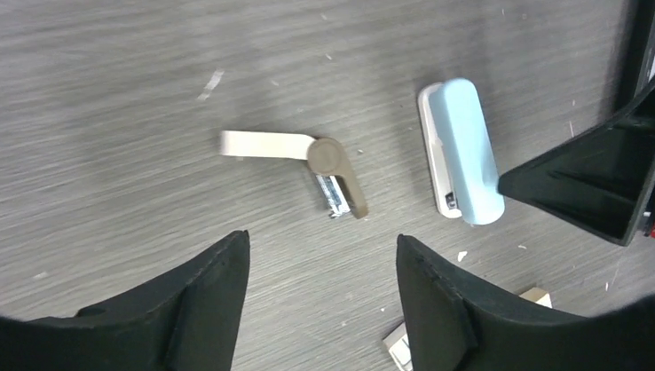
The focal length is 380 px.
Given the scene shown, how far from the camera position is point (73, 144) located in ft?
0.760

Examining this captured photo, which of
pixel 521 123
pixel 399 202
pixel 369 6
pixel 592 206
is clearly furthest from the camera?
pixel 521 123

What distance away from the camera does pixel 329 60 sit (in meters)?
0.271

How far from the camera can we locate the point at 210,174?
25.8 cm

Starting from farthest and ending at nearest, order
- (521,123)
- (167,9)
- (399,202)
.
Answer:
(521,123)
(399,202)
(167,9)

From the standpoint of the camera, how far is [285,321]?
28.8cm

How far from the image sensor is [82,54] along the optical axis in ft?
0.745

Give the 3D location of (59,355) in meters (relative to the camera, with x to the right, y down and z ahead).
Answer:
(-0.034, 0.022, 0.048)

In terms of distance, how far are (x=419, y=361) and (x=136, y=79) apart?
0.225 meters

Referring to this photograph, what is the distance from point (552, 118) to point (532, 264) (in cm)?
13.4

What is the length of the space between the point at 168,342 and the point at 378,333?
0.874ft

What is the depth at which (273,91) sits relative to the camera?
0.263 metres

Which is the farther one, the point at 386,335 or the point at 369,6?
the point at 386,335

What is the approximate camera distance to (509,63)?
31.5 centimetres

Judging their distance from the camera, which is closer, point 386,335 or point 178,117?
point 178,117

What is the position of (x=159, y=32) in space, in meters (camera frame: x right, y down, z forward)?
(-0.104, -0.094, 0.238)

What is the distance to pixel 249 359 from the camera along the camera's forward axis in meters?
0.283

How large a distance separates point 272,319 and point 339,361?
7.0cm

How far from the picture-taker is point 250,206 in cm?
26.9

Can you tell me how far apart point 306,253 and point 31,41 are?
0.702 feet

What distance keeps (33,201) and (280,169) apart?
15.2cm

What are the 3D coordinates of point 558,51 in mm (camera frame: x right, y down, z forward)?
(199, -115, 328)

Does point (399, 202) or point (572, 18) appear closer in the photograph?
point (399, 202)
